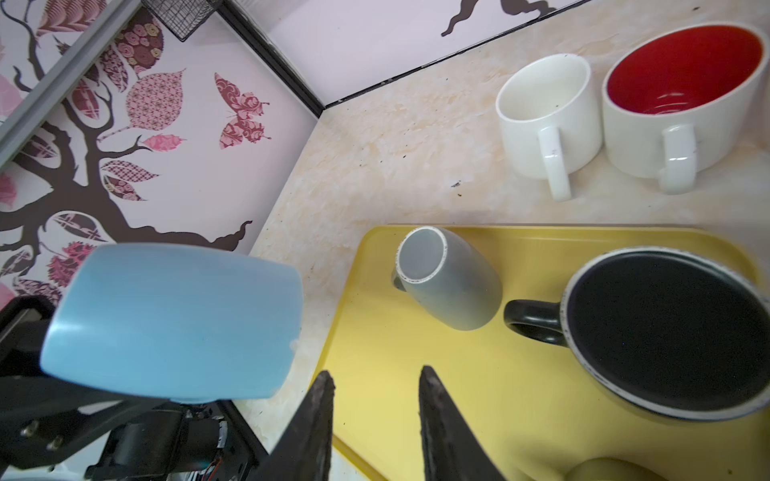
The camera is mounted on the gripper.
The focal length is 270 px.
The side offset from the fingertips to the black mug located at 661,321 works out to 145 mm to the right.
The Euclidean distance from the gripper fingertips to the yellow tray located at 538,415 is 207 mm.
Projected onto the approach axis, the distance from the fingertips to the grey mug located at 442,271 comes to 120 mm.
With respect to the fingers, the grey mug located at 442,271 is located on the right.
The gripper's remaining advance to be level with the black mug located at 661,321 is 42 mm.
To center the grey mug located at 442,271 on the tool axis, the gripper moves 53 mm to the right and 37 mm down.
